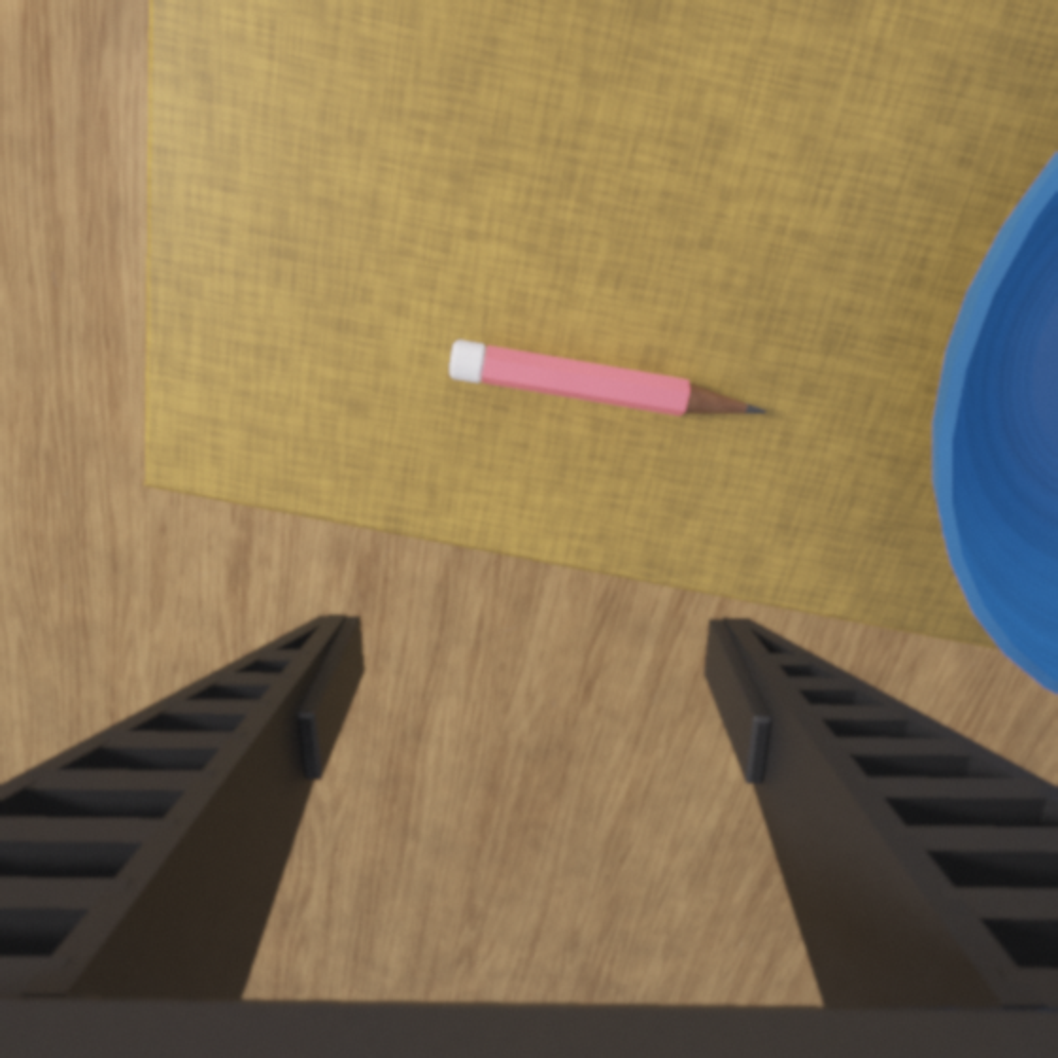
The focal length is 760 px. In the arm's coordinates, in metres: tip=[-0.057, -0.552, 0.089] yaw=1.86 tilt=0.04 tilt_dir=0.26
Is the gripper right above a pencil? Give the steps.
Pencil: pixel (588, 382)
Spot straight below the gripper: (536, 446)
Error right in the picture: about 0.015 m
Error up in the picture: about 0.022 m
Picture right, in the arm's axes = (cos(yaw), sin(yaw)) = (cos(1.86), sin(1.86)) = (-0.285, 0.958)
Picture up, in the arm's axes = (-sin(yaw), cos(yaw)) = (-0.958, -0.285)
Move = error right * picture right + error up * picture up = 0.015 * (-0.285, 0.958) + 0.022 * (-0.958, -0.285) = (-0.025, 0.008) m
Target = tip + move = (-0.057, -0.552) + (-0.025, 0.008) = (-0.082, -0.544) m
Length of the move = sqrt((-0.025)^2 + 0.008^2) = 0.026 m
Lined up (within 0.02 m)? 0.026 >= 0.02, so no
